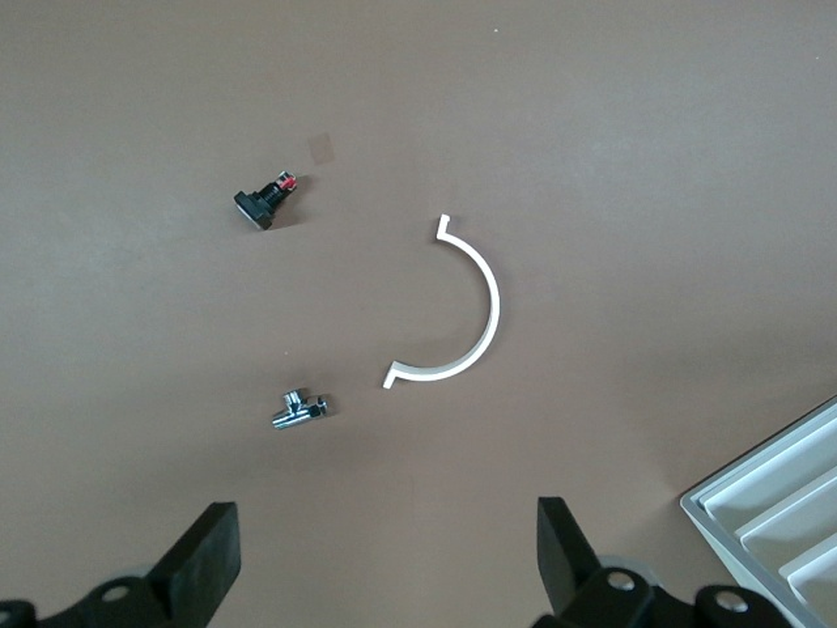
How would the gripper need to translate, in its own coordinates, for its tips to touch the black-and-red switch at 266,202?
[1] 0.149m to the right, then 0.150m down, then 0.363m forward
[2] 0.149m to the left, then 0.150m up, then 0.363m forward
[3] 0.149m to the right, then 0.150m up, then 0.363m forward
[4] 0.149m to the left, then 0.150m down, then 0.363m forward
2
